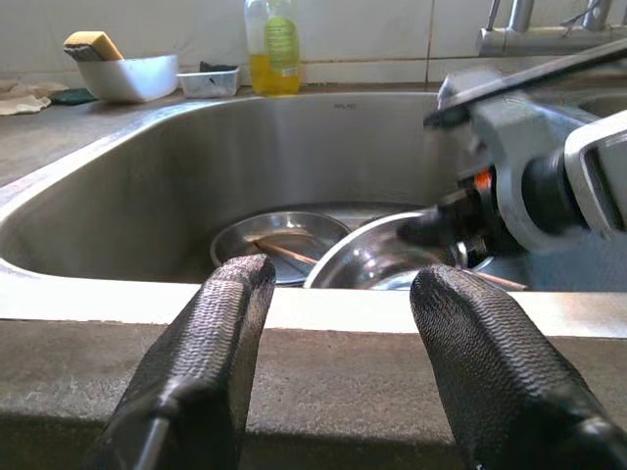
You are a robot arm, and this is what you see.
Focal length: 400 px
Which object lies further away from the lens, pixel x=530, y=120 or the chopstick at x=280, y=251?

The chopstick at x=280, y=251.

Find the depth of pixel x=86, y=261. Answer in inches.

12.2 in.

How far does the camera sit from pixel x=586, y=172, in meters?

0.182 m.

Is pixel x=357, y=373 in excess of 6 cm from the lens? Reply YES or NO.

YES.

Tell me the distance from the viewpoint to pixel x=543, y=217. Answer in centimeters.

21.6 cm.

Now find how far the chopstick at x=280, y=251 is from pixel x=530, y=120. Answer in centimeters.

36.9 cm.

